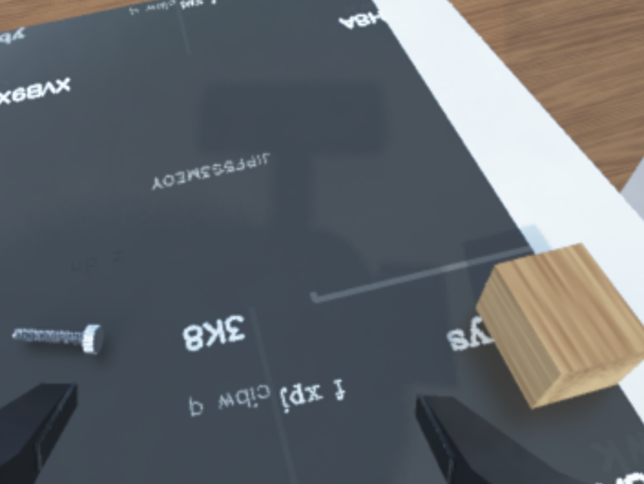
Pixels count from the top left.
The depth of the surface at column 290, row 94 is twenty-six centimetres.
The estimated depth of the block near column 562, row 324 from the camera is seventeen centimetres.
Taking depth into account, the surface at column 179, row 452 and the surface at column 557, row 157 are eighteen centimetres apart.
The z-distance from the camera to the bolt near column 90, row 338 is eighteen centimetres.
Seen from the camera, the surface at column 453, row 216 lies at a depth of twenty-two centimetres.
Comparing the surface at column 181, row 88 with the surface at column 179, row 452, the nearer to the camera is the surface at column 179, row 452.
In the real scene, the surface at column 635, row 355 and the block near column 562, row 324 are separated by two centimetres, point to point.
